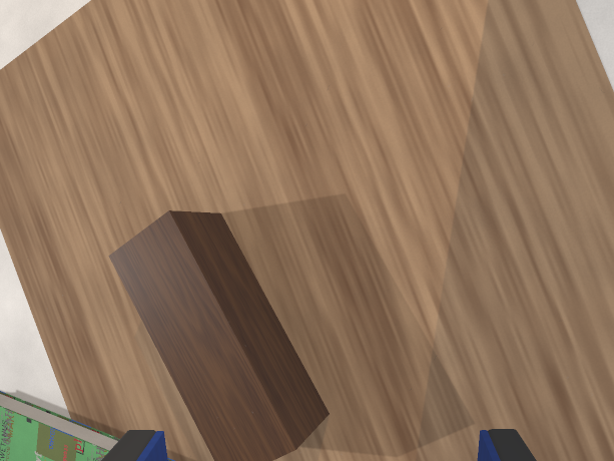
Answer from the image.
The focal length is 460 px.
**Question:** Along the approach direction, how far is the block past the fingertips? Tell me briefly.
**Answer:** Around 0.117 metres to go.

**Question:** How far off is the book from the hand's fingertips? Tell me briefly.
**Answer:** Roughly 0.281 metres.

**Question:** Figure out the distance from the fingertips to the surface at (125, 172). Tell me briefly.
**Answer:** 0.249 metres away.

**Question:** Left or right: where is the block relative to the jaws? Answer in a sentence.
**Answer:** I'd say left.

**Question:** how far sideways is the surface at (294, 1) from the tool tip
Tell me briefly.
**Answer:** 0.025 metres to the left, approximately.

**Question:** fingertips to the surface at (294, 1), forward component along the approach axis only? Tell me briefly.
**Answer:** 0.184 metres along the approach axis.

